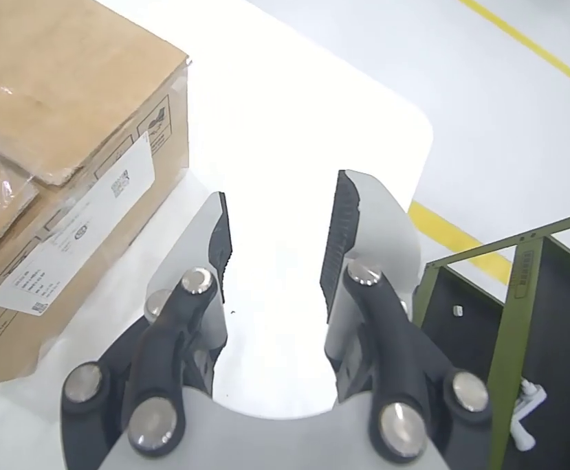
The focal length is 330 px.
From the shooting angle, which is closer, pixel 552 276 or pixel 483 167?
pixel 552 276

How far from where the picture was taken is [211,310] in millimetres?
86

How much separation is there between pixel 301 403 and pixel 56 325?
0.226 meters

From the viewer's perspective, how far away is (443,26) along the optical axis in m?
1.561

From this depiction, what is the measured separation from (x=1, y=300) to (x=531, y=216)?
1664 mm

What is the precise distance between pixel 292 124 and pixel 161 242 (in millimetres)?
211

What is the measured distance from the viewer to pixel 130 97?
0.191 meters

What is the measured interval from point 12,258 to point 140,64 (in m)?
0.133

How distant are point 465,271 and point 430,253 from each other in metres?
0.145

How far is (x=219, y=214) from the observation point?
0.115m

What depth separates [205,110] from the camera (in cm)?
38.4

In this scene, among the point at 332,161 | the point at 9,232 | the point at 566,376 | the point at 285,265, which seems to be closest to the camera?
the point at 9,232

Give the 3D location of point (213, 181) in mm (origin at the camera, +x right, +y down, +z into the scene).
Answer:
(-83, -59, 363)

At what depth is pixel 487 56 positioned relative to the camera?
5.207ft

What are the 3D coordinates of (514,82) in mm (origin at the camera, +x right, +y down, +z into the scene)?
(1187, -784, 1591)

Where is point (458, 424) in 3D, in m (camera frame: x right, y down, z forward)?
(0.033, 0.037, 0.065)

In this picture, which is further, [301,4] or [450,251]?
[301,4]

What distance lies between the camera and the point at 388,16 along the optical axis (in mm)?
1463

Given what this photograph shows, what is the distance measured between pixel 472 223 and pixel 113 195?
130.9 centimetres

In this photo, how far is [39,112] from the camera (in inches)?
6.87

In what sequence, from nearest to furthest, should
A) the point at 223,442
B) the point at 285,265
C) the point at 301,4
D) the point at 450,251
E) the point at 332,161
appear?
1. the point at 223,442
2. the point at 285,265
3. the point at 332,161
4. the point at 450,251
5. the point at 301,4

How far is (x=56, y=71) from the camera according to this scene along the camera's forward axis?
18.4 cm

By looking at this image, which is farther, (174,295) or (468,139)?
(468,139)
